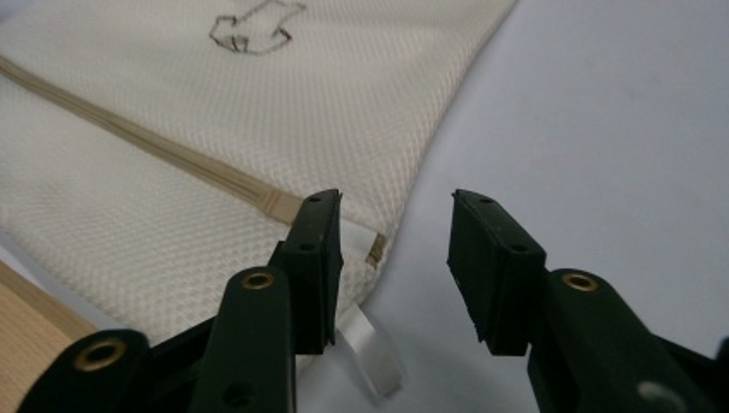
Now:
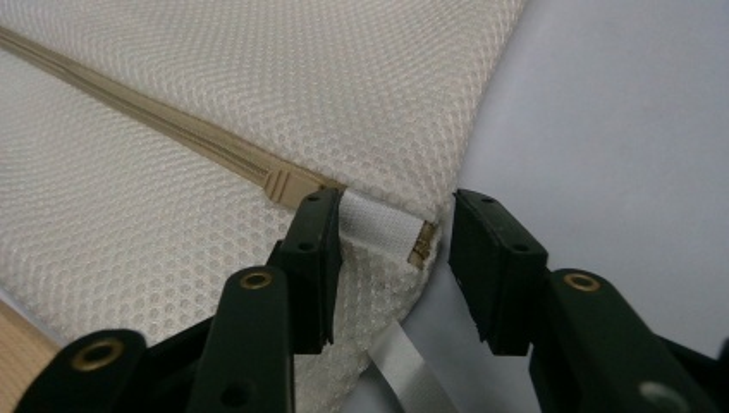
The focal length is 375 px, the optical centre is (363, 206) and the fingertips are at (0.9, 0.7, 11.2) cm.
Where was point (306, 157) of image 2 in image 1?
[293, 187]
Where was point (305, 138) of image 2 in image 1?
[293, 174]
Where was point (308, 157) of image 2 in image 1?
[294, 187]
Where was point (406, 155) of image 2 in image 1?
[366, 188]
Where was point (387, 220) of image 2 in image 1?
[350, 232]
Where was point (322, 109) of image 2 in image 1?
[306, 154]
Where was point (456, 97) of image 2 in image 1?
[404, 148]
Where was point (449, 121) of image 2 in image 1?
[398, 165]
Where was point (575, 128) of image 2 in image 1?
[496, 172]
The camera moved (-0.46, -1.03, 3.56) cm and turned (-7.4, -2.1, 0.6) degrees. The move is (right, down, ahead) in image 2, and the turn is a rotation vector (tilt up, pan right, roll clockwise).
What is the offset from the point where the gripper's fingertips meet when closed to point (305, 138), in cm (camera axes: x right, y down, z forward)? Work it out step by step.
Same point in image 1: (293, 174)
Lens distortion: small, but the shift is too small to rely on once the turn is undone
Estimated depth ≈ 11.1 cm
Right of the camera = (x − centre x) × depth ÷ focal length = (305 − 363) × 11.1 ÷ 375 = -1.7 cm
Down from the camera = (y − centre y) × depth ÷ focal length = (138 − 206) × 11.1 ÷ 375 = -2.0 cm
From the fingertips = (right, down, depth) − fingertips = (-1.7, -2.0, 11.1) − (0.9, 0.7, 11.2) = (-2.6, -2.7, -0.1) cm
Would the fingertips close on that exact spot? no
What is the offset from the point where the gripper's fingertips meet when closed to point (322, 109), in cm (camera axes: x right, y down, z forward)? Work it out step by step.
Same point in image 1: (306, 154)
Lens distortion: small
Corrected for the turn = (306, 154) rotated by (7.4, 2.1, -0.6) degrees = (318, 104)
Parallax in y = 104 − 109 = -5 px, too small to triangulate
Estimated depth ≈ 11.9 cm
Right of the camera = (x − centre x) × depth ÷ focal length = (322 − 363) × 11.9 ÷ 375 = -1.3 cm
Down from the camera = (y − centre y) × depth ÷ focal length = (109 − 206) × 11.9 ÷ 375 = -3.1 cm
From the fingertips = (right, down, depth) − fingertips = (-1.3, -3.1, 11.9) − (0.9, 0.7, 11.2) = (-2.2, -3.8, 0.7) cm
Would the fingertips close on that exact spot? no
